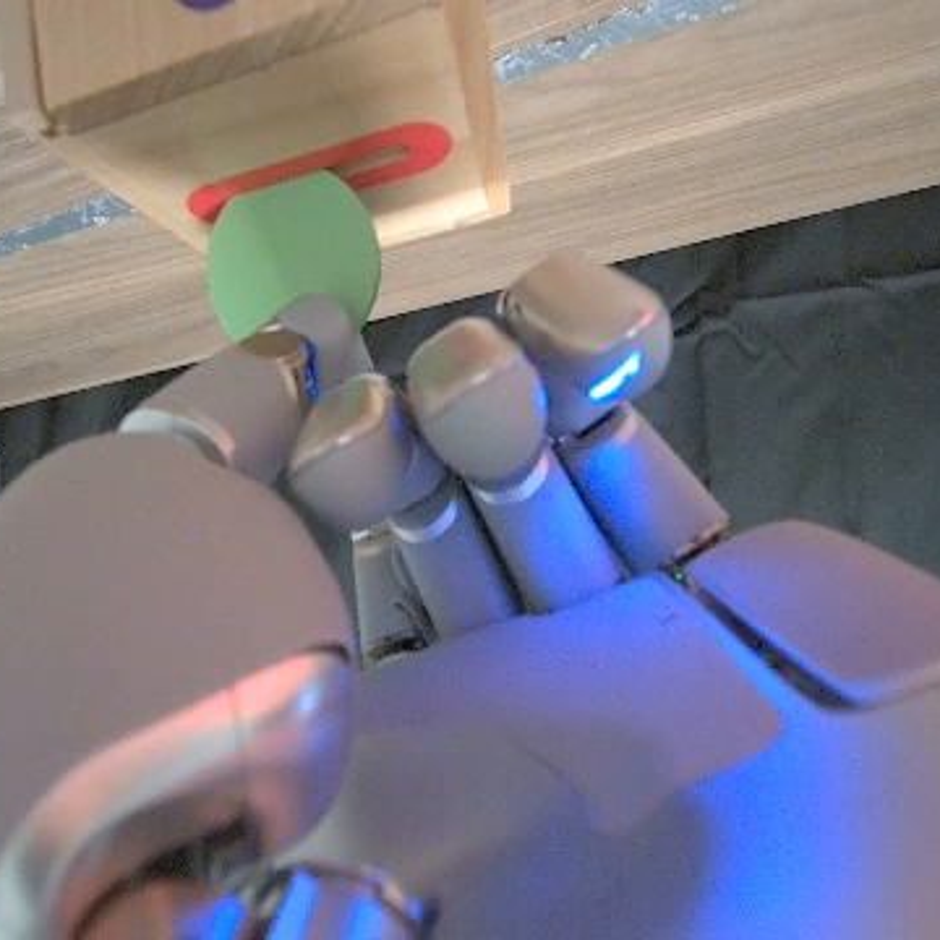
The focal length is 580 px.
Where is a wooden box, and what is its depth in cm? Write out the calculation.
Position in the image: (272, 97)
Edge pixels: (22, 126), (500, 126)
Apparent size = 500 - 22 = 478 px
True size ≈ 10.2 cm
Depth = focal length * true size / apparent size = 580 * 10.2 / 478 = 12.4 cm
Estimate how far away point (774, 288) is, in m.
0.48
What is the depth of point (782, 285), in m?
0.48
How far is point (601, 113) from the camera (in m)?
0.29
